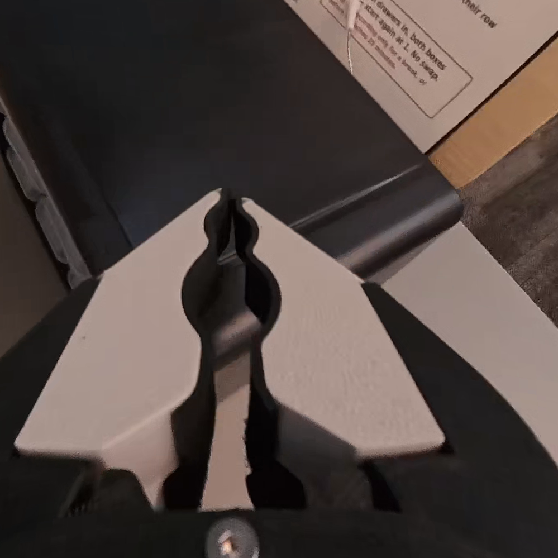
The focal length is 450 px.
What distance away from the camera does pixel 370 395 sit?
7.6cm

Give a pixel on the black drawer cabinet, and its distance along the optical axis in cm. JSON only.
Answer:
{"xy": [155, 57], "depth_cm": 19.6}

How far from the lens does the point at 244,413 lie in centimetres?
35.8

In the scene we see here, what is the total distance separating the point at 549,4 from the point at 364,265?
0.192m

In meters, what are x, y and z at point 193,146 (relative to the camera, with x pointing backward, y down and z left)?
(-0.181, -0.057, 0.038)

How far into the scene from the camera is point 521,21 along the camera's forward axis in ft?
0.840

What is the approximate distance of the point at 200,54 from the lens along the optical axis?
20.5cm

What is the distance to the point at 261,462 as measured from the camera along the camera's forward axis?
33.9 cm

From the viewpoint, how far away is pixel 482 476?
0.067 metres

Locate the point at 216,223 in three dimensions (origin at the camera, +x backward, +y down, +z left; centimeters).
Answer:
(-12.0, -1.6, 1.8)

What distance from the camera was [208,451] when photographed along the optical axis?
0.331m

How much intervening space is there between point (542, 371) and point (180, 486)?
34.3cm

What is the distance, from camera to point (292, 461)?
0.077 metres

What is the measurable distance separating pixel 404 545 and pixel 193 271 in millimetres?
62
